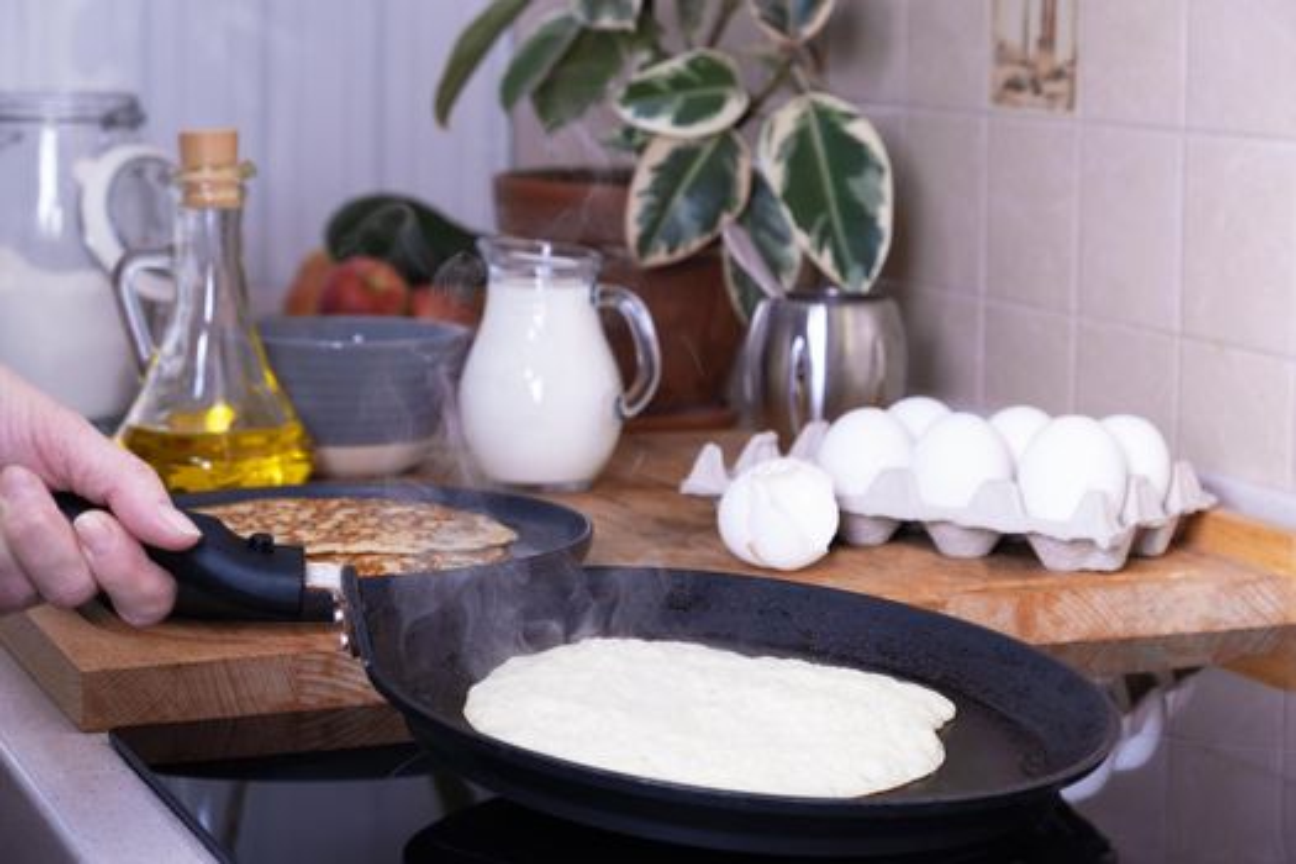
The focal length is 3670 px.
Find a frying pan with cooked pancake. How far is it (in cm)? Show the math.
Position in the image: (401, 524)
Endpoints: (178, 499), (588, 534)
Apparent span = sqrt((588 - 178)^2 + (534 - 499)^2) = 411 px
Physical span ≈ 21.4 cm
Depth = focal length * physical span / apparent span = 3670 * 21.4 / 411 = 191.1 cm
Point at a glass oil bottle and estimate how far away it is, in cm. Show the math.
Position in the image: (208, 344)
Endpoints: (191, 132), (218, 487)
Apparent span = sqrt((218 - 191)^2 + (487 - 132)^2) = 356 px
Physical span ≈ 20.0 cm
Depth = focal length * physical span / apparent span = 3670 * 20.0 / 356 = 206.2 cm
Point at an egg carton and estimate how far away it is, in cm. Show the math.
Position in the image: (986, 512)
Endpoints: (689, 477), (1208, 507)
Apparent span = sqrt((1208 - 689)^2 + (507 - 477)^2) = 520 px
Physical span ≈ 27.1 cm
Depth = focal length * physical span / apparent span = 3670 * 27.1 / 520 = 191.3 cm
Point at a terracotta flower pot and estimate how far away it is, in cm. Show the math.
Position in the image: (660, 287)
Endpoints: (536, 171), (734, 415)
Apparent span = sqrt((734 - 536)^2 + (415 - 171)^2) = 314 px
Physical span ≈ 19.9 cm
Depth = focal length * physical span / apparent span = 3670 * 19.9 / 314 = 232.6 cm
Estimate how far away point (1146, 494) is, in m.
1.92
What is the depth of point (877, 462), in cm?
195.1
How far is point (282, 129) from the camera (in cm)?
281.5
